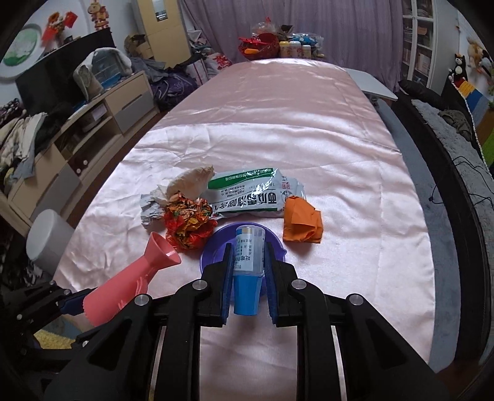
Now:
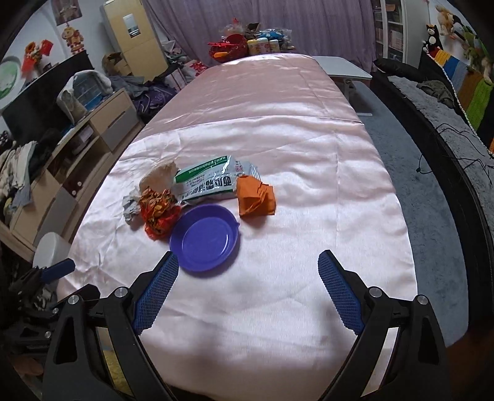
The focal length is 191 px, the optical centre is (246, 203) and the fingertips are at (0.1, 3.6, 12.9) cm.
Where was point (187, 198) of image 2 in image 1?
[222, 211]
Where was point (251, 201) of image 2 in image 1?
[304, 229]
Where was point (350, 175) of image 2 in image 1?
[392, 209]
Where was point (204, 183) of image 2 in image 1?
[245, 196]
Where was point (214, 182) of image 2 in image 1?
[257, 197]
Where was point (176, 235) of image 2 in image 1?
[206, 253]
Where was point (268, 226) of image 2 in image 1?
[313, 255]
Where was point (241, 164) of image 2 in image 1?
[288, 180]
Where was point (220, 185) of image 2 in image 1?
[264, 201]
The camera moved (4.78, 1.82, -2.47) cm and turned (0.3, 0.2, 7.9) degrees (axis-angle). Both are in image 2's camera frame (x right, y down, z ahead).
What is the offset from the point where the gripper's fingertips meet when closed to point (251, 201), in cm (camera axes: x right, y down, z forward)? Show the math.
Match in image 1: (304, 229)
Lens distortion: small
Corrected for the turn = (304, 229) rotated by (-0.3, -0.2, -7.9) degrees = (306, 222)
Parallax in x = 306 - 251 = 55 px
Pixels from centre = 306 - 246 = 60 px
Depth = (focal length * move right - pixels from centre * move ahead) / parallax = (191 * 4.78 - 60 * (-2.47)) / 55 = (912.98 - (-148.2)) / 55 = 1061.18 / 55 = 19.3 cm
Right of the camera = (x - centre x) * depth / focal length = (251 - 246) * 19.3 / 191 = 0.5 cm
Down from the camera = (y - centre y) * depth / focal length = (201 - 203) * 19.3 / 191 = -0.2 cm
From the fingertips = (right, down, depth) - fingertips = (0.5, -0.2, 19.3) - (0.1, 3.6, 12.9) = (0.4, -3.8, 6.4) cm
Would the fingertips close on that exact spot? no
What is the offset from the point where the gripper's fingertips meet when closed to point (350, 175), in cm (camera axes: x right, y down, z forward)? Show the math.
Match in image 1: (392, 209)
Lens distortion: too large to triangulate
Depth by eye ~ 20.6 cm
Right of the camera ~ 12.7 cm
Down from the camera ~ -3.4 cm
From the fingertips = (right, down, depth) - fingertips = (12.7, -3.4, 20.6) - (0.1, 3.6, 12.9) = (12.6, -7.0, 7.7) cm
Would the fingertips close on that exact spot? no
